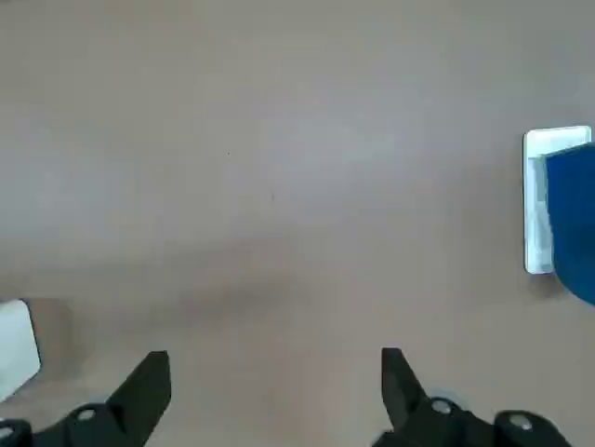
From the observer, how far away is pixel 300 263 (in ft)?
1.98

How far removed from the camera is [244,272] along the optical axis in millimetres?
604

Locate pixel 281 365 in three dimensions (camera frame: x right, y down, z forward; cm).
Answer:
(-3.0, 24.3, 62.3)

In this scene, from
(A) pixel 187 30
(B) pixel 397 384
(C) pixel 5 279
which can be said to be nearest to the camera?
(B) pixel 397 384

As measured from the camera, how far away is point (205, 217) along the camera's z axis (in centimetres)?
59.4

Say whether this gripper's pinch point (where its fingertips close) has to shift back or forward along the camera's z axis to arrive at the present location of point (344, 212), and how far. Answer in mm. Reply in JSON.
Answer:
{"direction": "forward", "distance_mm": 439}

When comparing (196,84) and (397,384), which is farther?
(196,84)

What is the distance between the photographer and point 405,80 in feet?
1.88

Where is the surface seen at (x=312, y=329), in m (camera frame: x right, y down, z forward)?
(0.024, 0.178, 0.616)

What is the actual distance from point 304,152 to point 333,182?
0.07 meters

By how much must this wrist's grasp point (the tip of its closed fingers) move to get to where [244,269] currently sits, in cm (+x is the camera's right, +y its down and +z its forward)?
(-8.3, 2.0, 44.8)

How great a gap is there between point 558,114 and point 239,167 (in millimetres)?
524

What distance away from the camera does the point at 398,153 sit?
1.915 ft

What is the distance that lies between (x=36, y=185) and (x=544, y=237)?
843 millimetres

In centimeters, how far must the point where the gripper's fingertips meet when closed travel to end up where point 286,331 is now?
47.8

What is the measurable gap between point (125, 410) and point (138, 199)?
0.54m

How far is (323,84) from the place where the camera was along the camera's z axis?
1.876 feet

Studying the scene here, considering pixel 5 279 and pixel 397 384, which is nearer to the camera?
pixel 397 384

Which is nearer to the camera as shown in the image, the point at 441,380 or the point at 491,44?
the point at 491,44

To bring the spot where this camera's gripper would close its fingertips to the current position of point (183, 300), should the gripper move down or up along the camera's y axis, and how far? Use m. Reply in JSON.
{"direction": "down", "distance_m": 0.073}

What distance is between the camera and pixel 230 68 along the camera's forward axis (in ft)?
1.86

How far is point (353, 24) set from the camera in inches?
22.11

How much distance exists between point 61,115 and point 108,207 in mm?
162

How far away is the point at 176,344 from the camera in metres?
0.62

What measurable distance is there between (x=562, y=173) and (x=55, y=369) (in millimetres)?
887

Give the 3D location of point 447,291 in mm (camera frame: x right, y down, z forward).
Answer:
(253, 114, 610)

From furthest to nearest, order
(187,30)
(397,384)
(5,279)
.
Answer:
(5,279) → (187,30) → (397,384)
